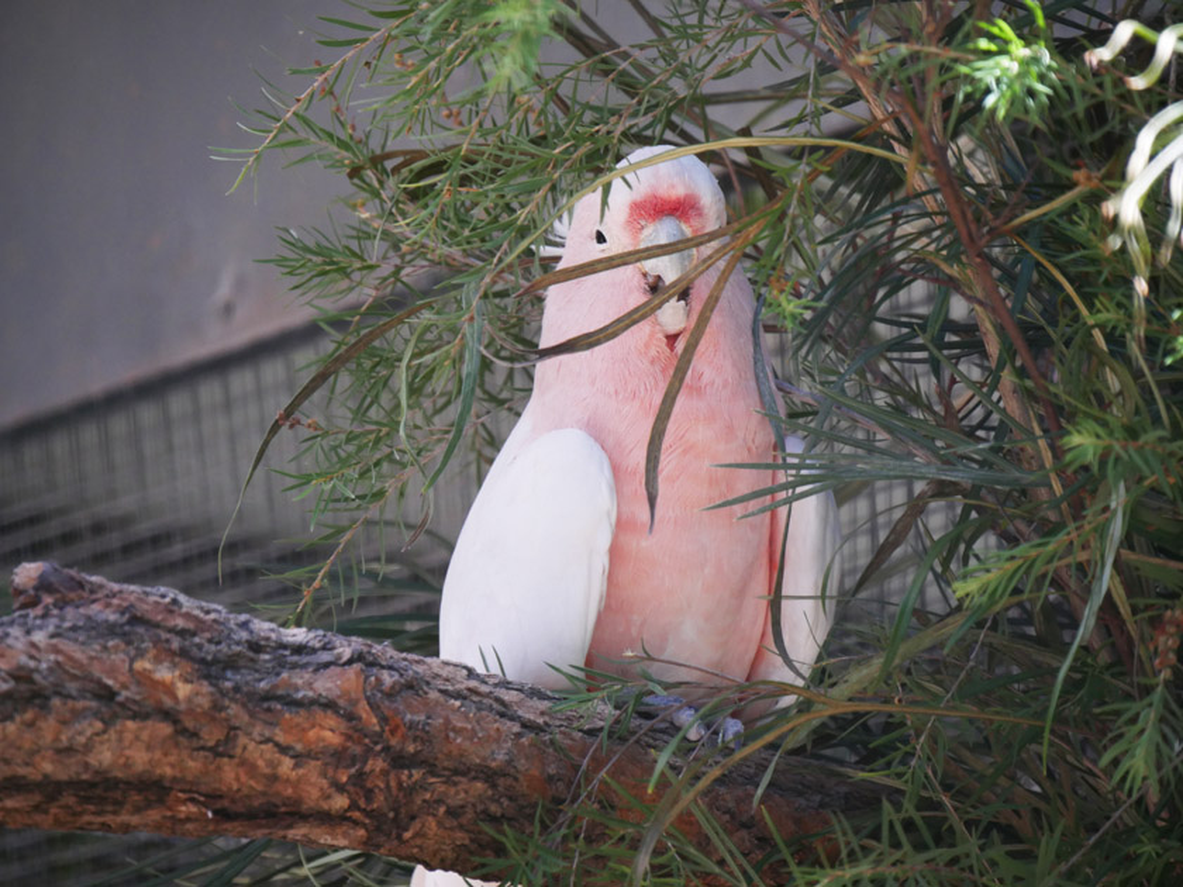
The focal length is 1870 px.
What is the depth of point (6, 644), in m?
0.60
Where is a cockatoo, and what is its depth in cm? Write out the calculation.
Location: (592, 496)
Endpoints: (626, 673), (664, 145)
Apparent span = √((664 - 626)² + (673 - 145)²) = 529 px
Actual span ≈ 24.0 cm
Depth = focal length · actual span / apparent span = 1870 · 24.0 / 529 = 84.8 cm
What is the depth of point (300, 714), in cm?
65.1
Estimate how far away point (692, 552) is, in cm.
84.0
